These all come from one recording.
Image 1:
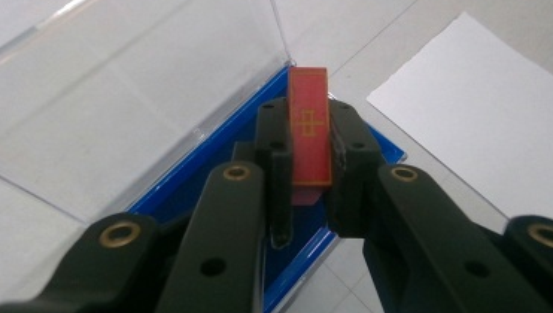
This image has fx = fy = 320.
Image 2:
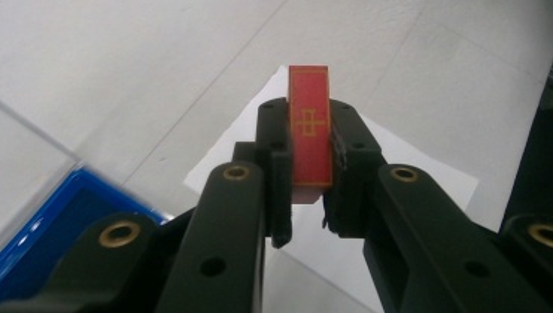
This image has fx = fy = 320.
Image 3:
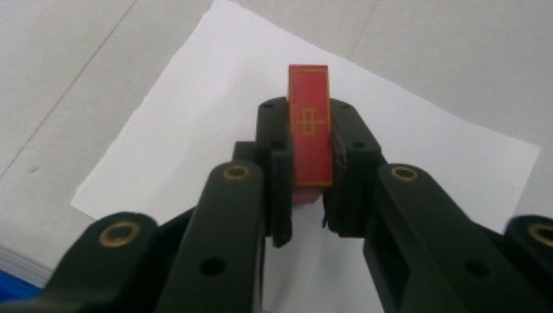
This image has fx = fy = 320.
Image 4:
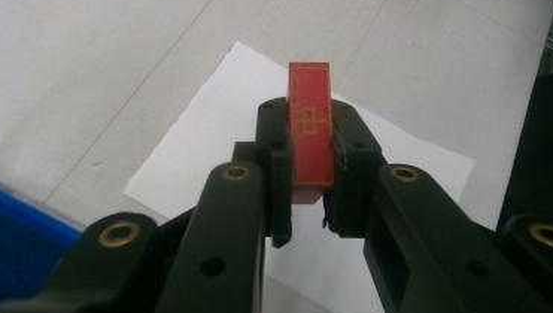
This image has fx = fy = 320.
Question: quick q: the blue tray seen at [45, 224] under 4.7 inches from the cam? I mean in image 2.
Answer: no

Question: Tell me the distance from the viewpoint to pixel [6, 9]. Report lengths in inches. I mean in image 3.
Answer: about 5.2 inches

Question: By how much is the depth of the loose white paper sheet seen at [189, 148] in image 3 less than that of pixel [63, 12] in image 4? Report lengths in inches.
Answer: 2.3 inches

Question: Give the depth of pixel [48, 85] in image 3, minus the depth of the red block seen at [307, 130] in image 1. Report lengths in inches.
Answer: 1.0 inches

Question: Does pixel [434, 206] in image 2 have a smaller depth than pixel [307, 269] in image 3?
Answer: yes

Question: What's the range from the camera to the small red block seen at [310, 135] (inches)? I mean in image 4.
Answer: about 3.5 inches

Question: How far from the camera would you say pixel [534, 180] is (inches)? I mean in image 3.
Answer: about 5.1 inches

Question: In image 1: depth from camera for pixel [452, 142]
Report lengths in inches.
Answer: about 7.4 inches

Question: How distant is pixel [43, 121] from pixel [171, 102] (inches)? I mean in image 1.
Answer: about 3.0 inches

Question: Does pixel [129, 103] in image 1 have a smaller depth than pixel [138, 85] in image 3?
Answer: no

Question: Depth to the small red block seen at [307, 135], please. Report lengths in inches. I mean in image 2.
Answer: about 3.6 inches

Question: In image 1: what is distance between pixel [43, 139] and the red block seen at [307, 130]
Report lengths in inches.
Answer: about 6.7 inches

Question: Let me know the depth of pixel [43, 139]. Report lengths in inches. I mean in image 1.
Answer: about 7.4 inches

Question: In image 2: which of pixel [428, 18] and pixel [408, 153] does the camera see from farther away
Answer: pixel [428, 18]

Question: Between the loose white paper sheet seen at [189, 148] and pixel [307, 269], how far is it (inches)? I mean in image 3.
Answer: about 2.4 inches

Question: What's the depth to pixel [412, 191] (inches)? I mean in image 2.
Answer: about 2.6 inches

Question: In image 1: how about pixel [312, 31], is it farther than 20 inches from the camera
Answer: no

